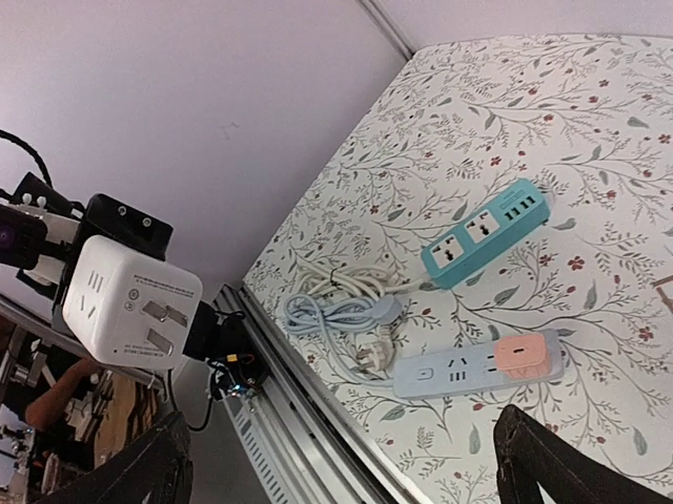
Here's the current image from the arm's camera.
Q1. From the tips of the fingers, how far is it to the pink plug? Report lengths in inches. Round it.
A1. The gap is 8 inches.

Q2. How far do the fingertips need to slide left or right to match up with the teal power strip near (519, 209)? Report lengths in inches. Round it.
A2. 8 inches to the right or so.

Q3. Forward gap along the gripper's axis between gripper tips and the teal power strip near (519, 209)? Report lengths in inches. Round it.
A3. 11 inches in the pointing direction.

